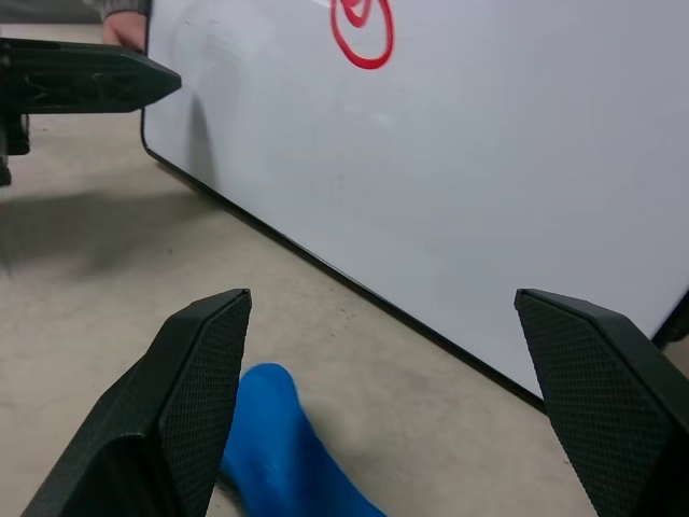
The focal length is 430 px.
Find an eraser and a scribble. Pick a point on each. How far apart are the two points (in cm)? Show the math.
Eraser: pixel (281, 442), depth ~ 12.5 cm
Scribble: pixel (365, 32), depth ~ 16.9 cm
Gap in the image plane ~ 14.7 cm
Depth gap = 16.9 - 12.5 = 4.4 cm
Distance = sqrt(gap in the image plane**2 + depth gap**2) = sqrt(14.7**2 + 4.4**2) = 15.3 cm
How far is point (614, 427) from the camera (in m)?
0.07
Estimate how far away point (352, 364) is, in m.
0.18
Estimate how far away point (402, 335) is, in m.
0.20
